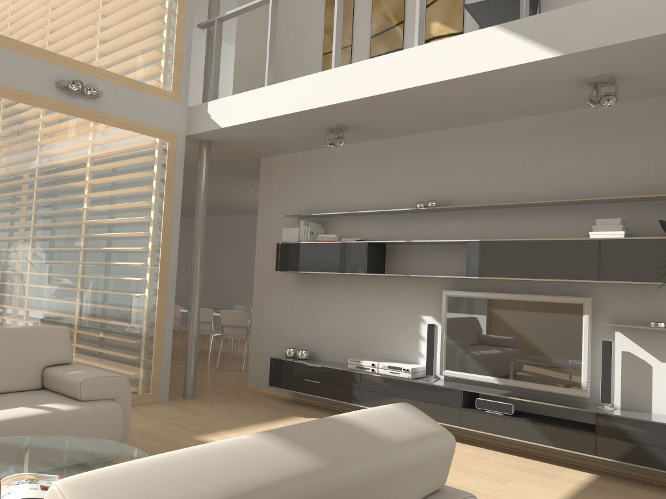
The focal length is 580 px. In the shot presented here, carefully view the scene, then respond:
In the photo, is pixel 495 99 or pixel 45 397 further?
pixel 495 99

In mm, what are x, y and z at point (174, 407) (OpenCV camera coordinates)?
(-1508, 1508, 5492)

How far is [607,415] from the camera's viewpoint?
3916 millimetres

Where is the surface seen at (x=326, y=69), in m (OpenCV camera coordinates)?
(-0.07, -1.95, 6.24)

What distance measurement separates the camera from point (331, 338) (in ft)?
19.4

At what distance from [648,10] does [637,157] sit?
128 cm

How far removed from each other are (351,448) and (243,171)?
6516 millimetres

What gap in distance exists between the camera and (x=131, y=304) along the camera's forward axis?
547cm

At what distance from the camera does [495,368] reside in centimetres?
467

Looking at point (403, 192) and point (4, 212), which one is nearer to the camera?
point (4, 212)

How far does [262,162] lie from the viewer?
22.3ft

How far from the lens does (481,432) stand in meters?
4.48

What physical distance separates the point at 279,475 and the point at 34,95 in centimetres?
456

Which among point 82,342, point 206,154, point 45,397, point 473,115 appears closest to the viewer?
point 45,397

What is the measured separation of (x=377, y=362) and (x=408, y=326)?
17.3 inches

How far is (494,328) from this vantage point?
15.4 ft

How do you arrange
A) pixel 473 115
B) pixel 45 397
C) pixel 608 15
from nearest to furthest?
pixel 608 15, pixel 45 397, pixel 473 115

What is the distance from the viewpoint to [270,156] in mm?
6706

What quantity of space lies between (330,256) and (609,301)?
2.49m

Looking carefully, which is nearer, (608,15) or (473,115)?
(608,15)

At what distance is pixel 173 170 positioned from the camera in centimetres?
583

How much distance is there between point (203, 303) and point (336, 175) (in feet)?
26.7

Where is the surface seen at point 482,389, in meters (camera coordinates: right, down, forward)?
(1.20, 1.13, 4.63)
